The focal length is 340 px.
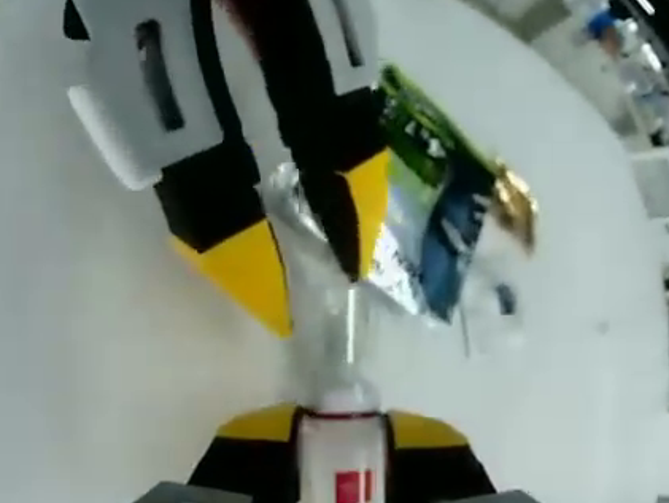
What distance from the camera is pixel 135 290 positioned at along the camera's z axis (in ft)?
0.381

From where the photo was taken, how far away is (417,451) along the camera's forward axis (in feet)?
0.253

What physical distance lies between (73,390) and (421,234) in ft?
0.606

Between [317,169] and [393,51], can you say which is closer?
[317,169]

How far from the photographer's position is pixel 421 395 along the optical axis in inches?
6.26

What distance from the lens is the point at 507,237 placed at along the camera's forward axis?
0.225 meters

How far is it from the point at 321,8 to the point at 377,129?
0.145 ft

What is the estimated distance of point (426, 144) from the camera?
0.680 feet

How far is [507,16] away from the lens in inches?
88.30

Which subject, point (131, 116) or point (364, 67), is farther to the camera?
point (364, 67)

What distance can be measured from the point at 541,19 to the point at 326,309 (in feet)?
10.426

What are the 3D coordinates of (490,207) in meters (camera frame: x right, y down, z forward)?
(0.112, -0.032, 0.223)

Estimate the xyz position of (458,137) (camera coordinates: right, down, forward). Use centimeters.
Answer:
(9.1, -8.5, 22.9)

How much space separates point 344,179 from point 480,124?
0.208 metres

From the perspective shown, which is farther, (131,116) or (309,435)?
(309,435)

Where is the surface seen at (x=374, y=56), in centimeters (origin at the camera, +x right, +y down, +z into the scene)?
(1.3, -6.4, 9.7)

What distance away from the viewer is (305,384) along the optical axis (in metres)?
0.136

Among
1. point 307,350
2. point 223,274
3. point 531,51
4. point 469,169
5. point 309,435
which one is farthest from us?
point 531,51

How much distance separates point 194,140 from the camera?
0.067m

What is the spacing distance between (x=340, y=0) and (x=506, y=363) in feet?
0.713

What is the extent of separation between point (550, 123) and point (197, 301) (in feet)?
1.446

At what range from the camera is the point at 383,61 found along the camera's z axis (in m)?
0.219

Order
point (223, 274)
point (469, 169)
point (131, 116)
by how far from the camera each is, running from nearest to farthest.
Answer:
point (131, 116)
point (223, 274)
point (469, 169)
